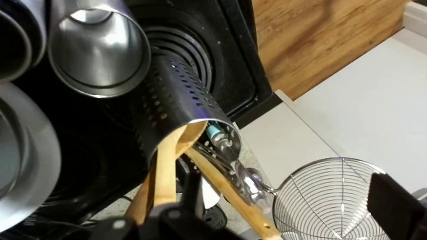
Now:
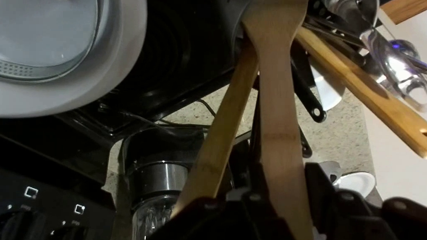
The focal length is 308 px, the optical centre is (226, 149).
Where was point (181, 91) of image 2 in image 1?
[103, 194]
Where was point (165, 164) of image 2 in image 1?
out of view
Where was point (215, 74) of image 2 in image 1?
[131, 176]
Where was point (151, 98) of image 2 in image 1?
[77, 204]
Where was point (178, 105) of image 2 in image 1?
[102, 205]
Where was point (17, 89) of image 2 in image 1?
out of view
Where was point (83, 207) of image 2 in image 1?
out of view
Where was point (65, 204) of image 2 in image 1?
out of view
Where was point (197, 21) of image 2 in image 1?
[108, 140]
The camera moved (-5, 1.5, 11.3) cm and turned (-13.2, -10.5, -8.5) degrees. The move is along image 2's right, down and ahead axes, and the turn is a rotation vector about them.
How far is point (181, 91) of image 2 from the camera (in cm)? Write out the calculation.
In image 1: (103, 194)
Lens distortion: small
With the camera's turn undone = (103, 194) rotated by (13.2, 10.5, 8.5) degrees = (165, 109)
Shift in y = 109 - 91 = 18 px
Pixels from centre = 109 - 149 = -40 px
Depth = (focal length * move down - pixels from centre * move ahead) / shift = (308 * 1.5 - (-40) * 11.3) / 18 = (462 - (-452)) / 18 = 914 / 18 = 50.8 cm
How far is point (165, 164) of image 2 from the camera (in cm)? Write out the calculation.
In image 1: out of view, so can't triangulate
Estimated depth ≈ 58.5 cm
